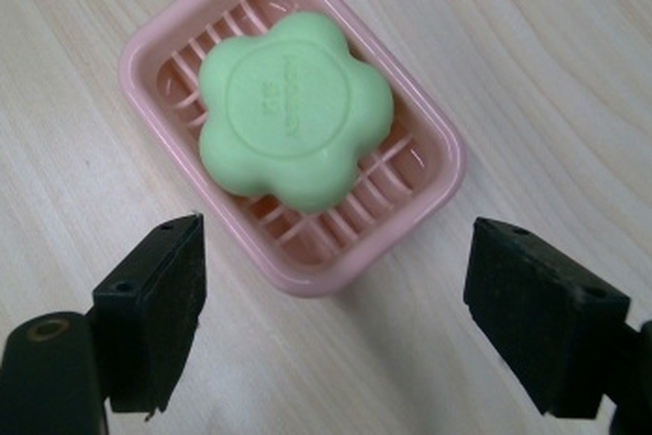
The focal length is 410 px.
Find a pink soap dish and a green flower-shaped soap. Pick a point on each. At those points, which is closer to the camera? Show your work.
Pink soap dish: pixel (312, 251), depth ≈ 15.7 cm
Green flower-shaped soap: pixel (297, 101), depth ≈ 12.5 cm
Comparison: 12.5 < 15.7
Answer: green flower-shaped soap
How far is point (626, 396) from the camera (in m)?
0.063
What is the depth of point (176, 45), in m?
0.159
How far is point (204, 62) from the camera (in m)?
0.133
